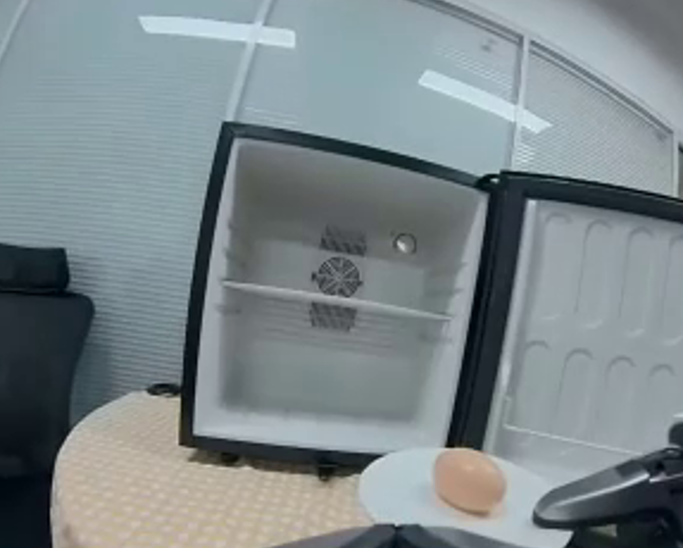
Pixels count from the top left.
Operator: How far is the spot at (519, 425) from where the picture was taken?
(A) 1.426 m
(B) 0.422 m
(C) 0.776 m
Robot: (B)
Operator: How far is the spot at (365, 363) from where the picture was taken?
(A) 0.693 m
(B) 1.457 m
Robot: (A)
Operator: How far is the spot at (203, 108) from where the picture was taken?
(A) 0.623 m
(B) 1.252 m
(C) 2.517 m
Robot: (B)
